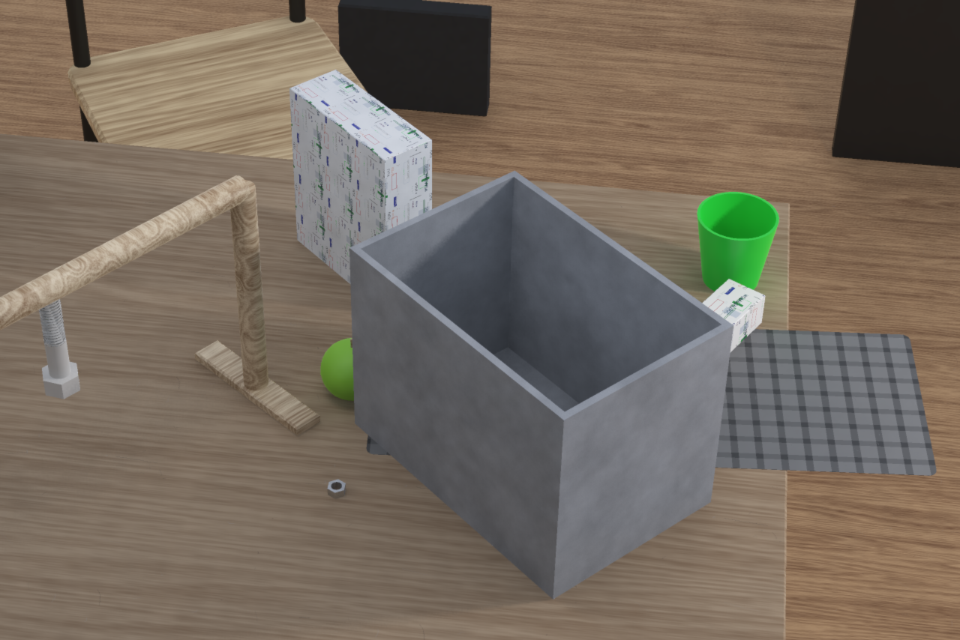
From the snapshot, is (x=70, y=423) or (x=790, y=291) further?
(x=790, y=291)

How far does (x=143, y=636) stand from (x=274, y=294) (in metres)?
0.49

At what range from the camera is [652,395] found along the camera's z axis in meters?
1.72

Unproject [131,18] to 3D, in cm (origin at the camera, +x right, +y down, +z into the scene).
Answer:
(-75.5, -65.4, 428.6)

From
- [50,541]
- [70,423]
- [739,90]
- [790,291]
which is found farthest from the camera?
[739,90]

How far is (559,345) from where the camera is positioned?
6.481ft

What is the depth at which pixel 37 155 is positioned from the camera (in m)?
2.31

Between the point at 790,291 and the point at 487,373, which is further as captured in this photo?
the point at 790,291

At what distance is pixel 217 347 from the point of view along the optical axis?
6.672 feet

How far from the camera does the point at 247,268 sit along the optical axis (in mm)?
1884

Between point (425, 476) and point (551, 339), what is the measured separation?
0.20m

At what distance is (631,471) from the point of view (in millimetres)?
1763

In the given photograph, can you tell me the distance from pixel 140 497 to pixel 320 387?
0.748 feet

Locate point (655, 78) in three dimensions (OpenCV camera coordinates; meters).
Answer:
(0.368, -0.506, 4.138)

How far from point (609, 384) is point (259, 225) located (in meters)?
0.50

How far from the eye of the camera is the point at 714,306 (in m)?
2.06

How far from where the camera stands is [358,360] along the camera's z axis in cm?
190.3
